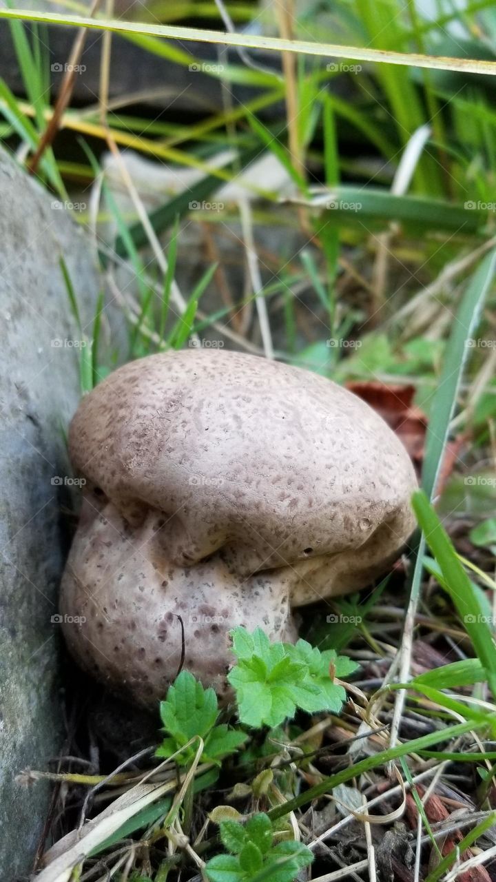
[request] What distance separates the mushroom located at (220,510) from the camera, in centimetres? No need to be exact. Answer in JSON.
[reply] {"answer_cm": 21}
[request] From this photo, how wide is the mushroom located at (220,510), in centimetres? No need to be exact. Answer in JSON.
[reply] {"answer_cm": 8}
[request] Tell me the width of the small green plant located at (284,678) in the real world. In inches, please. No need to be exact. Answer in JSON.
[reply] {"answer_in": 1}
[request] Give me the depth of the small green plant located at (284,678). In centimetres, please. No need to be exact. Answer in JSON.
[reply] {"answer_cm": 20}
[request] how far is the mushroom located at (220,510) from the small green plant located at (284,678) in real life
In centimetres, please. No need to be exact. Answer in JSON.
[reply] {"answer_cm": 4}
